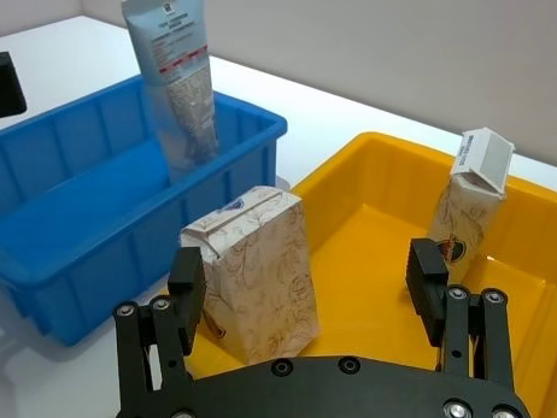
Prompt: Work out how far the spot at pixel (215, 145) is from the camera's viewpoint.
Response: 15.3 inches

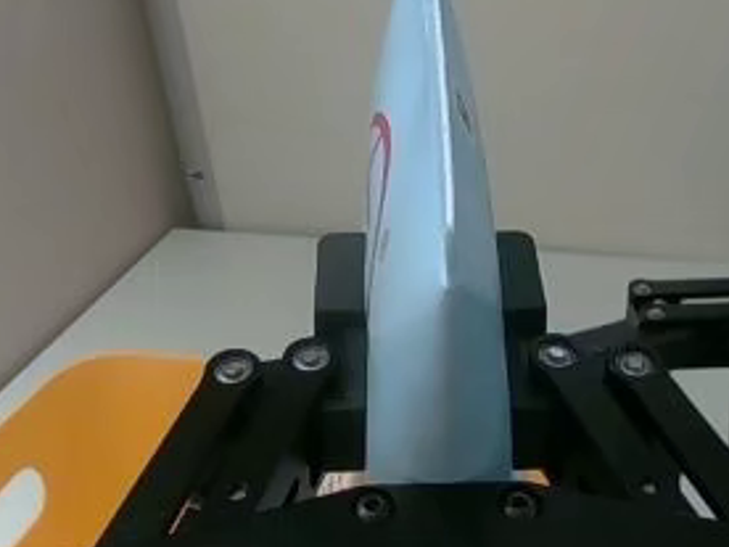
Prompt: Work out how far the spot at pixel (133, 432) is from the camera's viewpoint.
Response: 21.2 inches

